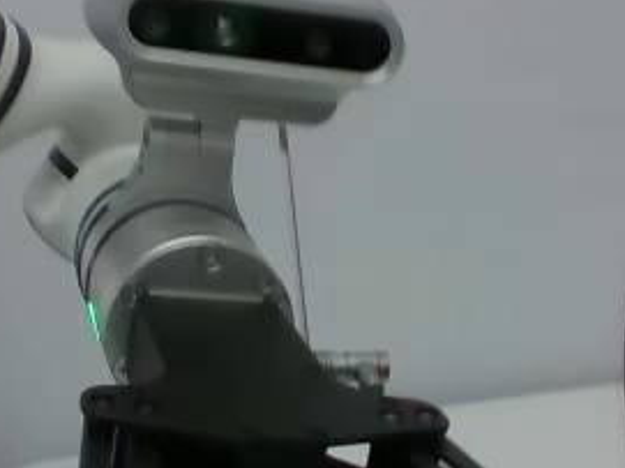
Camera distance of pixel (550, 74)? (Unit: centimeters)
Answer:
About 88.5 centimeters
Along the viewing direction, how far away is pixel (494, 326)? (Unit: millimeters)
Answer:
About 904 millimeters
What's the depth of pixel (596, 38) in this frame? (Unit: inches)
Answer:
About 34.9 inches
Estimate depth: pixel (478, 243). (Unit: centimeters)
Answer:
About 89.4 centimeters
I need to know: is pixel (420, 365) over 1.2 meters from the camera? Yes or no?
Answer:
No
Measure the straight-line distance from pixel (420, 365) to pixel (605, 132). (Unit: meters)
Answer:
About 0.189 meters
